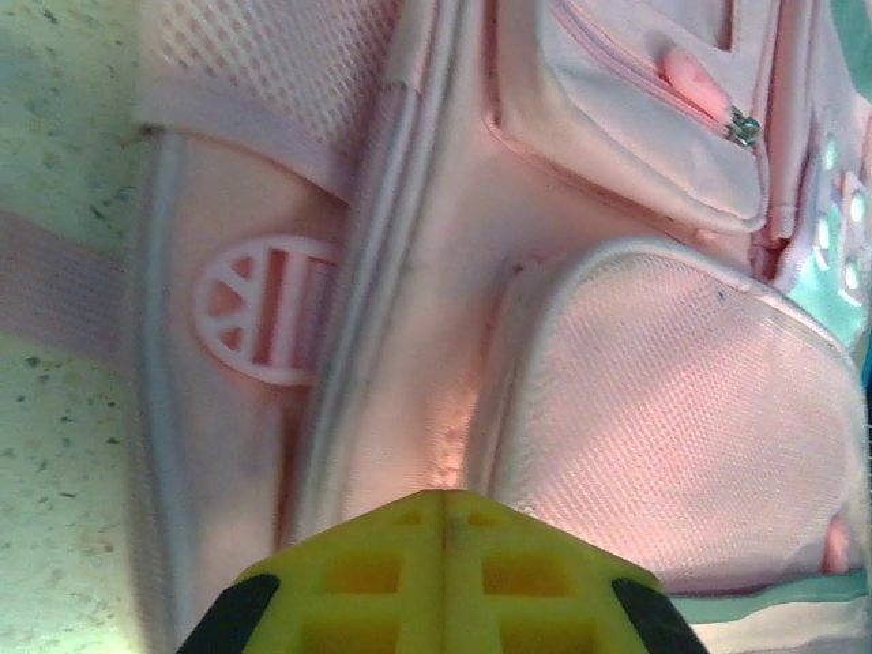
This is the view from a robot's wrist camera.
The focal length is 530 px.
1. Which side of the zip slider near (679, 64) would I tap, left or right as seen in the image, to move it farther from the pink buckle?
left
2. Assuming the lens faces south, is the pink buckle east or west of the zip slider?
east
3. Suppose a haze effect is added that grows stronger toward the top of the picture; which of the pink buckle or the zip slider looks hazier?
the zip slider
